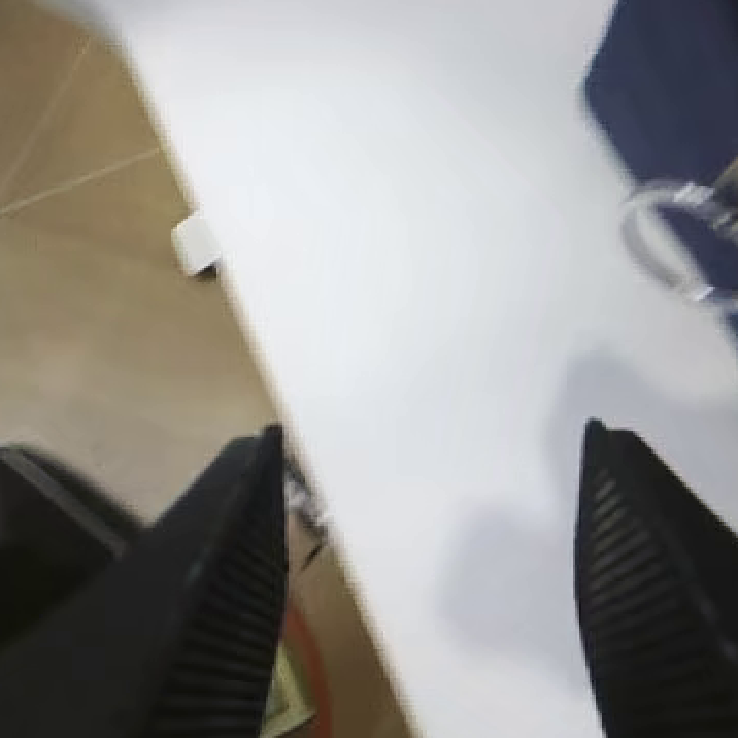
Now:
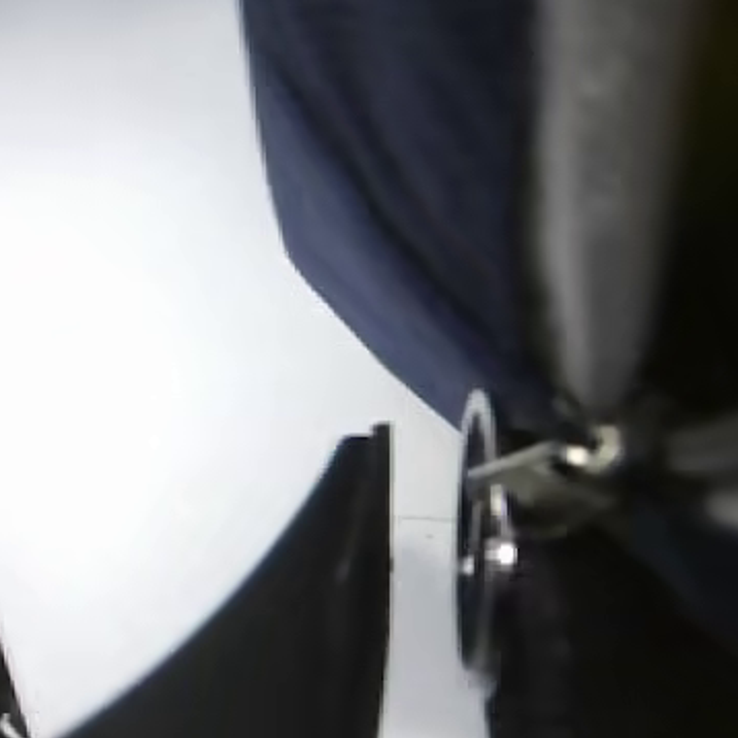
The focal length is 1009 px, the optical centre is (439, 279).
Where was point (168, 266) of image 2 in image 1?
[383, 153]
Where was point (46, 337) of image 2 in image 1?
[295, 203]
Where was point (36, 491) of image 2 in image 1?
[299, 313]
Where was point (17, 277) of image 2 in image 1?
[268, 158]
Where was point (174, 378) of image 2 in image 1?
[395, 235]
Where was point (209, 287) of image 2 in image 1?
[416, 168]
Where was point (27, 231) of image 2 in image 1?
[273, 124]
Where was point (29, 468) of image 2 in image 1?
[293, 297]
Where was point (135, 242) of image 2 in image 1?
[356, 134]
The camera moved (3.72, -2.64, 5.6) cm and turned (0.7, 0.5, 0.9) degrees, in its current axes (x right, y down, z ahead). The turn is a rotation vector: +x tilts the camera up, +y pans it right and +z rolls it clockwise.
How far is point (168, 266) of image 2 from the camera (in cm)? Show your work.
Same point in image 1: (383, 153)
Lens distortion: small
Without the rotation = (383, 153) rotated by (-0.7, -0.5, -0.9) degrees = (372, 166)
Disparity in x = 372 - 168 = 204 px
Pixels from centre = 372 - 439 = -67 px
Depth = (focal length * move right - pixels from centre * move ahead) / disparity = (1009 * 3.72 - (-67) * 5.6) / 204 = (3753.48 - (-375.2)) / 204 = 4128.68 / 204 = 20.2 cm
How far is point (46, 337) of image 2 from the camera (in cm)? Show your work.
Same point in image 1: (295, 203)
Lens distortion: small
Without the rotation = (295, 203) rotated by (-0.7, -0.5, -0.9) degrees = (285, 218)
Disparity in x = 285 - 46 = 239 px
Pixels from centre = 285 - 439 = -154 px
Depth = (focal length * move right - pixels from centre * move ahead) / disparity = (1009 * 3.72 - (-154) * 5.6) / 239 = (3753.48 - (-862.4)) / 239 = 4615.88 / 239 = 19.3 cm
